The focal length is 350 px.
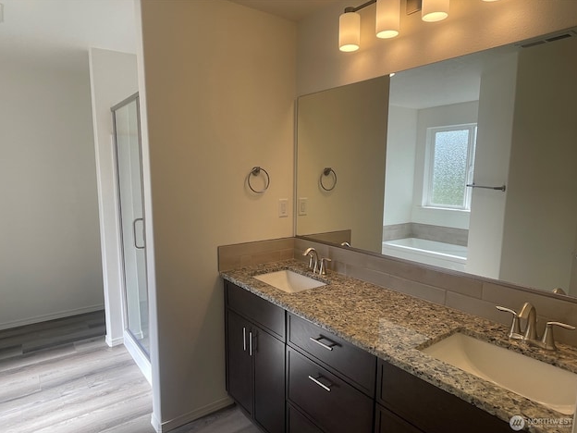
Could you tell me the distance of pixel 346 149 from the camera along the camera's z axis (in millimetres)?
2215

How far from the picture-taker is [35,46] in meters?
2.67

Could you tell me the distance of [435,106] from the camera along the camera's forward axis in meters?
1.67

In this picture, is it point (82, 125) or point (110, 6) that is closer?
point (110, 6)

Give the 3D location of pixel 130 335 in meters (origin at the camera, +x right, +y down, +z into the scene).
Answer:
(-1.32, 1.00, 2.96)

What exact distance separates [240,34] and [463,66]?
1.24m

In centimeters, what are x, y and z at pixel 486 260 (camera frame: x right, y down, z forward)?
(83, 18, 148)

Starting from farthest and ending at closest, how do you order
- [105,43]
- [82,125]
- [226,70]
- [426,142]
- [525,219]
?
1. [82,125]
2. [105,43]
3. [226,70]
4. [426,142]
5. [525,219]

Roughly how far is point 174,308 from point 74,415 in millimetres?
1010

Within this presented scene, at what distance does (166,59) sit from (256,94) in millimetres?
551

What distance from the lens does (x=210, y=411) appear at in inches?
86.5

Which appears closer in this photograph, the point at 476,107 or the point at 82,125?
the point at 476,107

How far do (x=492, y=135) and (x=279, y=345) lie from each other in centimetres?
133

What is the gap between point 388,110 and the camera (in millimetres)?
1906

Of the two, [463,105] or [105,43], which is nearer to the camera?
[463,105]

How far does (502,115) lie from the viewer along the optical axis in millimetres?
1426

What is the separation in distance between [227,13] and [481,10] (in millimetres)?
1302

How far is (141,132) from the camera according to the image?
74.3 inches

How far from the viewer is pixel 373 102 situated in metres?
1.96

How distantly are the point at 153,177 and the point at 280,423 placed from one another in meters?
1.42

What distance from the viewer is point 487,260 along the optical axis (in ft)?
4.86

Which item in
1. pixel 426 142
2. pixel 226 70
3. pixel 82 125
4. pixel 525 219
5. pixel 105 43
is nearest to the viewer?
pixel 525 219

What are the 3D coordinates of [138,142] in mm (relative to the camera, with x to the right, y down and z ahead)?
(-1032, -511, 2427)
